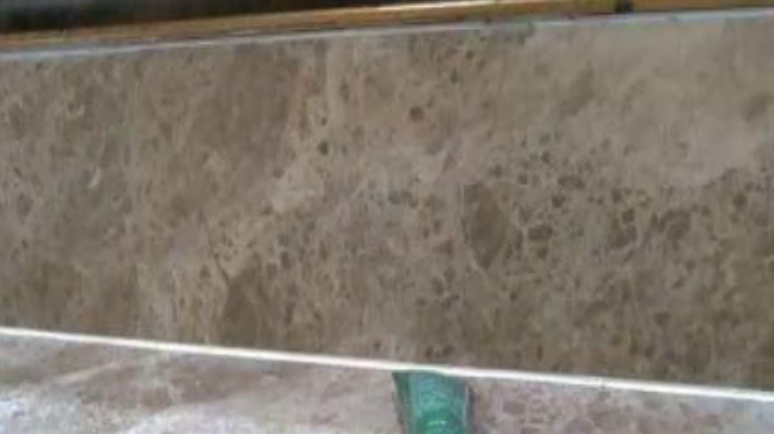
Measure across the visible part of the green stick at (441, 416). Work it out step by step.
Real size ~ 2.6 cm
Edge pixels: (404, 422), (469, 413)
Size in pixels = sqrt((469 - 404)**2 + (422 - 413)**2) = 66 px
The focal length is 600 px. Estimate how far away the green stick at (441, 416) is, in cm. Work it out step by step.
Depth = focal length * real size / size in pixels = 600 * 2.6 / 66 = 23.6 cm
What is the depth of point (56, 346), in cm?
34.5
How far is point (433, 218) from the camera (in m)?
0.281
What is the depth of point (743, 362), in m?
0.263
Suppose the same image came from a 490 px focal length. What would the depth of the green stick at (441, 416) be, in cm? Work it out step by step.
Depth = focal length * real size / size in pixels = 490 * 2.6 / 66 = 19.3 cm
